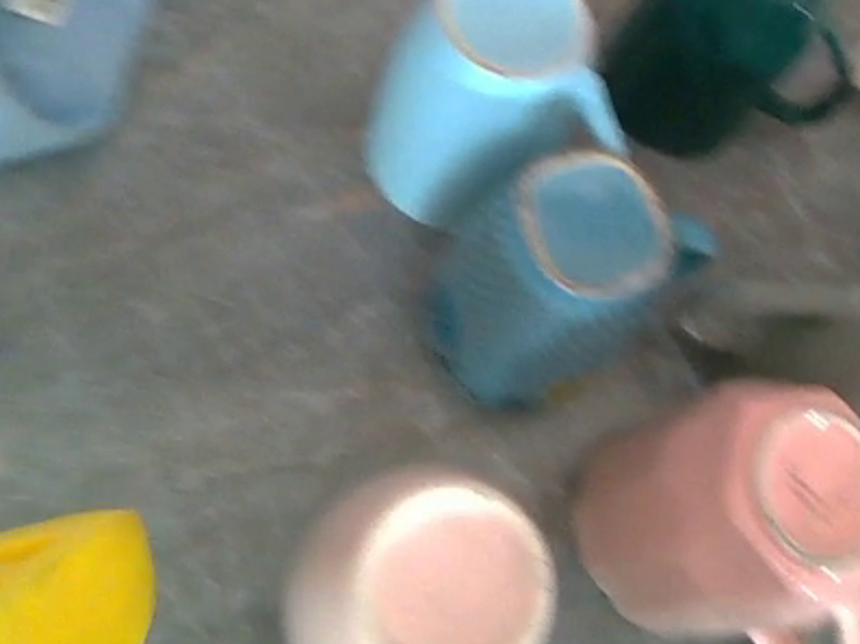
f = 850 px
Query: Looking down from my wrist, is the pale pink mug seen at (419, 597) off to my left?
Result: yes
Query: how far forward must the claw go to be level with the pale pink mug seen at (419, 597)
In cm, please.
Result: 8.3cm
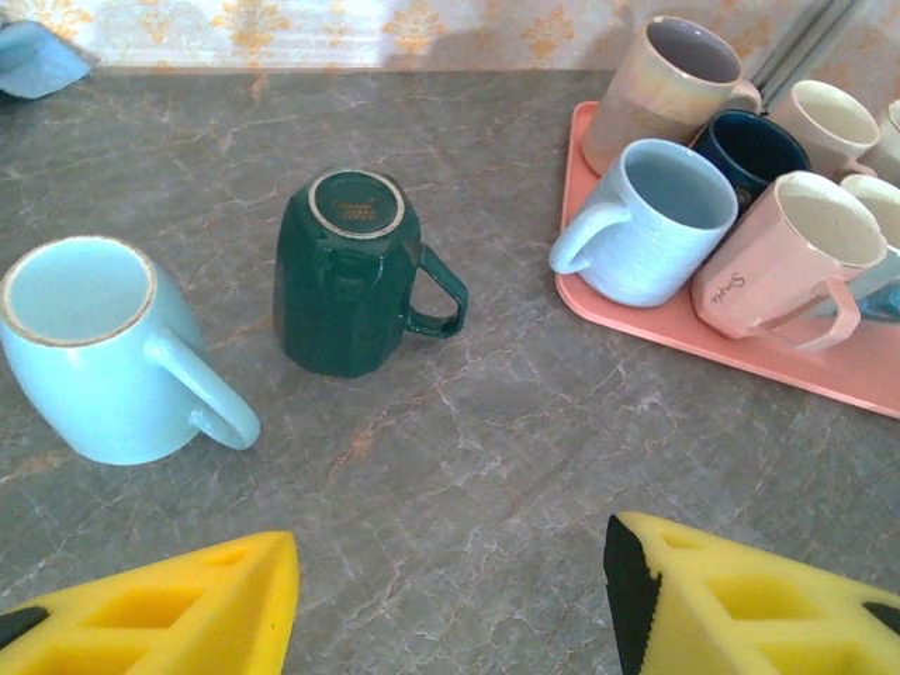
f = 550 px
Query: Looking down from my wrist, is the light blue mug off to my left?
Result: yes
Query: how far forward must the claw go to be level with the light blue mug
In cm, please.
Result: 11.9cm
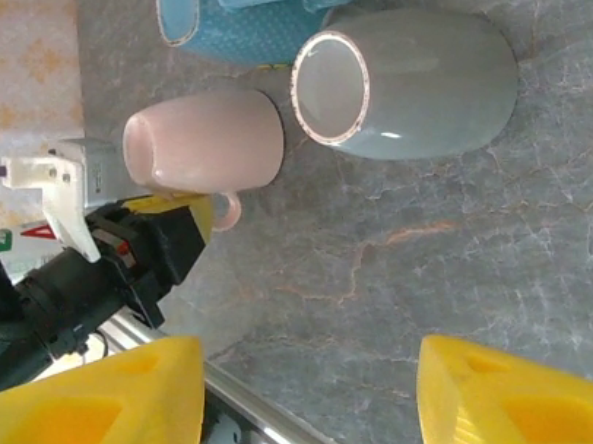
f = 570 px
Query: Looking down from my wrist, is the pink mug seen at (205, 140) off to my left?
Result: yes
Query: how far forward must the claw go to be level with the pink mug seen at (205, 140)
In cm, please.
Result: 30.3cm
